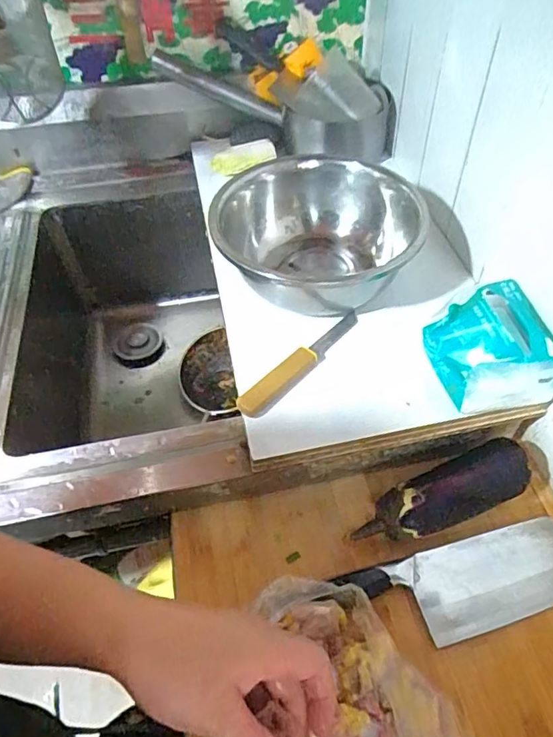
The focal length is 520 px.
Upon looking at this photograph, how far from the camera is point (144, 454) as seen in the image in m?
0.520

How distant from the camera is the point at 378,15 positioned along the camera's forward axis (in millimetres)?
750

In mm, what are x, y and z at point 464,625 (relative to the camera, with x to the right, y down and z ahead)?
(165, 224, 449)

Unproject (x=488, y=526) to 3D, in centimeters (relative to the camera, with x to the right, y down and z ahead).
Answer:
(21.0, 15.7, 50.7)

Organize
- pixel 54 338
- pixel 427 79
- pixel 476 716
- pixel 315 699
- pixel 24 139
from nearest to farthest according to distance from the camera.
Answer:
pixel 315 699
pixel 476 716
pixel 427 79
pixel 24 139
pixel 54 338

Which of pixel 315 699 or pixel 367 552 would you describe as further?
pixel 367 552

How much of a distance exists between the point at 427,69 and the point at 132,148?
1.562 ft

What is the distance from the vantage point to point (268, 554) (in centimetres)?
50.1

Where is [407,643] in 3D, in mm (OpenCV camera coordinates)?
(111, 233, 438)

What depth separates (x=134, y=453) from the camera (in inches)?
20.62

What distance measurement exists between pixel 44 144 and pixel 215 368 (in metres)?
0.438

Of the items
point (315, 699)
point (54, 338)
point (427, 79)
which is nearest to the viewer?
point (315, 699)

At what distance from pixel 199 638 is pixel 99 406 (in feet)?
2.056

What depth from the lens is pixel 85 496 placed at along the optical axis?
1.617ft

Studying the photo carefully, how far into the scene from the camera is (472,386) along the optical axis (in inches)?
18.77

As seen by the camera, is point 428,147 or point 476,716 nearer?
point 476,716

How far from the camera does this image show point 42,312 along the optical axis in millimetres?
939

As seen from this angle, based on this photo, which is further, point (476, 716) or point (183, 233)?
point (183, 233)

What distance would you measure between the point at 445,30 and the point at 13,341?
765 millimetres

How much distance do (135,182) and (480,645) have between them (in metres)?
0.790

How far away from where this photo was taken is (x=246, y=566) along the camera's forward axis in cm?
50.7

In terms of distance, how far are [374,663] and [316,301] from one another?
344 millimetres

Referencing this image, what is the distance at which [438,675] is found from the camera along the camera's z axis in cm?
42.6
